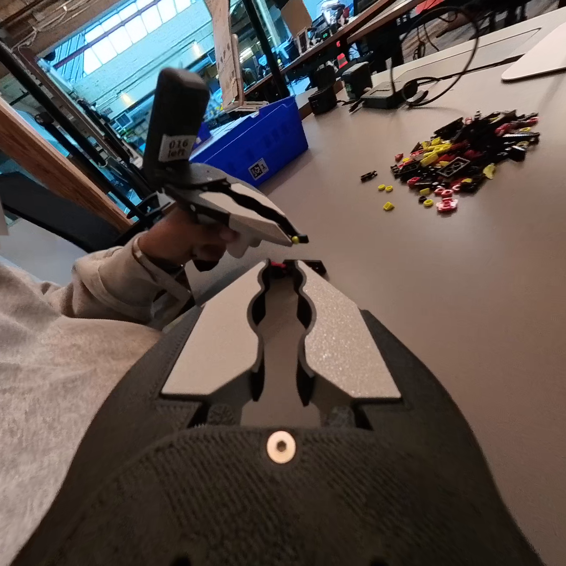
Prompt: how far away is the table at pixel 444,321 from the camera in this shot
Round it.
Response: It's about 0.16 m away.

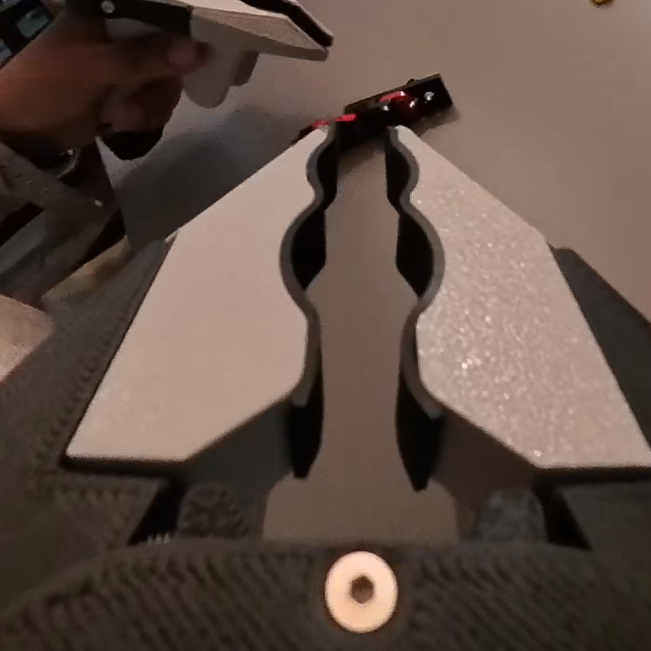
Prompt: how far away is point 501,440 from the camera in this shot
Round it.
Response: It's about 0.07 m away.

